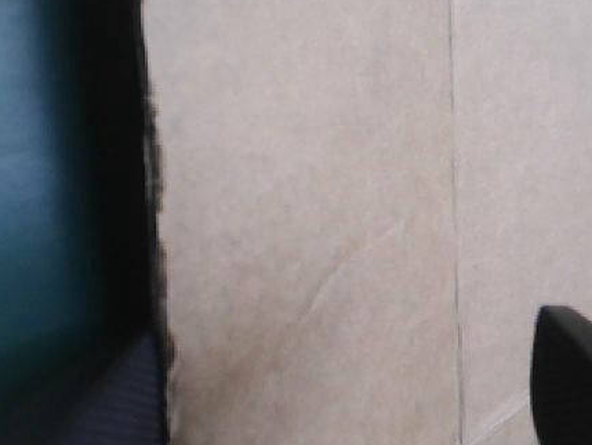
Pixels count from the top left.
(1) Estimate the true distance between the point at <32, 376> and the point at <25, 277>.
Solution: 1.6 cm
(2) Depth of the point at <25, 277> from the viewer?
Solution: 10.7 cm
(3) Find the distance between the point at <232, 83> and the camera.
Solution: 11.6 cm
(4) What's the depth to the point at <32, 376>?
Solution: 11.1 cm
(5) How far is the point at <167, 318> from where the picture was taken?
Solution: 11.7 cm
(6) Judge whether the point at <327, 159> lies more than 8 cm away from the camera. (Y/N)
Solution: Y
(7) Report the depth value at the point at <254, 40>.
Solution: 11.7 cm
